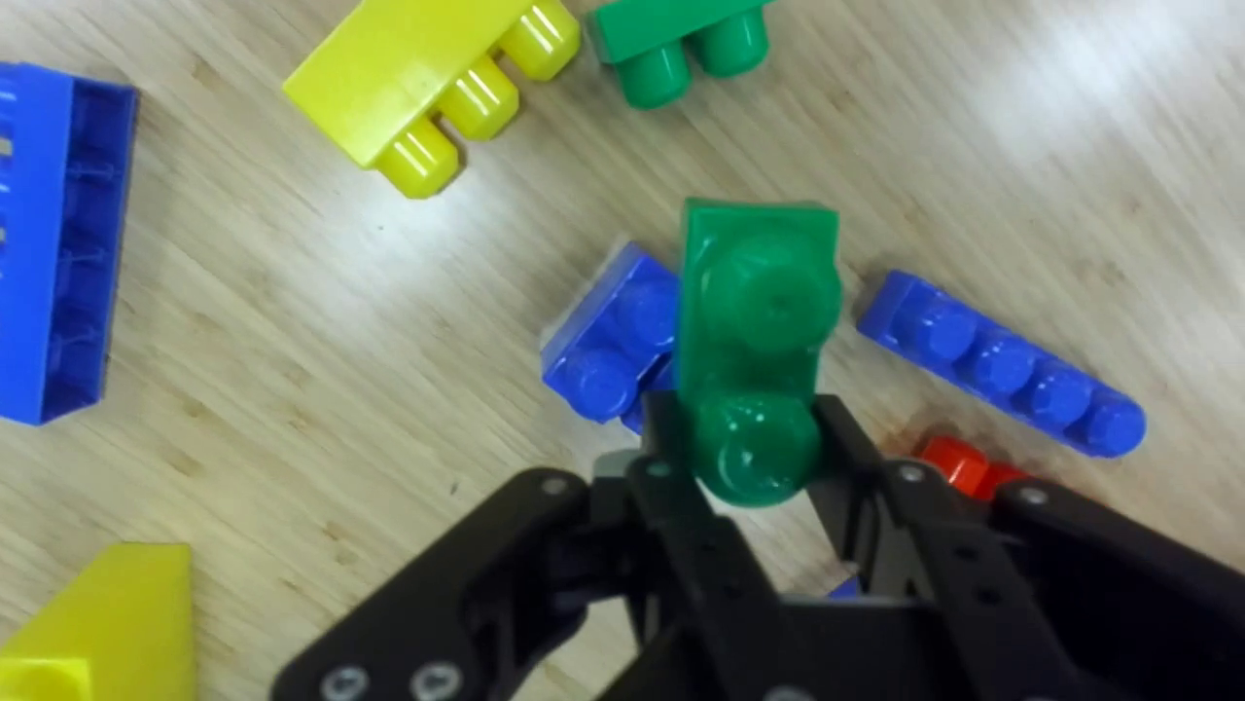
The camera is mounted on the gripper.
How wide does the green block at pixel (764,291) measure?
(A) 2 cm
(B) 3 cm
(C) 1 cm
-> (B)
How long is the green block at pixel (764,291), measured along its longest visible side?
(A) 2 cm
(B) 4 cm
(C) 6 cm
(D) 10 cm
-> (C)
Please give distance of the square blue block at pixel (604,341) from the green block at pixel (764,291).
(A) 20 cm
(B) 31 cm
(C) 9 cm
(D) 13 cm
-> (D)
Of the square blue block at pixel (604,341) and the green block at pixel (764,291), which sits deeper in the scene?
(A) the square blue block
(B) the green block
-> (A)
